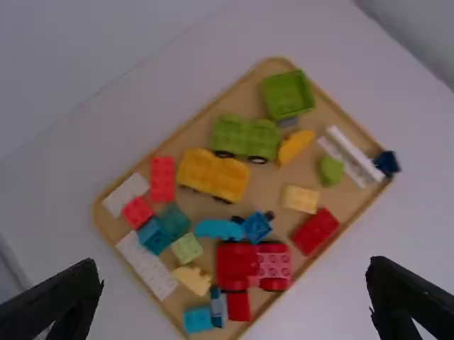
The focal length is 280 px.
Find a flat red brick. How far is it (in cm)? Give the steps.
Location: (162, 179)
Endpoints: (162, 156), (162, 202)
Apparent size = 202 - 156 = 46 px
True size ≈ 6.6 cm
Distance from the camera = focal length × true size / apparent size = 280 × 6.6 / 46 = 40.2 cm
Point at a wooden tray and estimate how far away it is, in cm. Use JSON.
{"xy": [117, 237], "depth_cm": 37.8}
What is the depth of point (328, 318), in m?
0.362
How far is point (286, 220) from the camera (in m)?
0.388
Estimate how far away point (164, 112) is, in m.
0.430
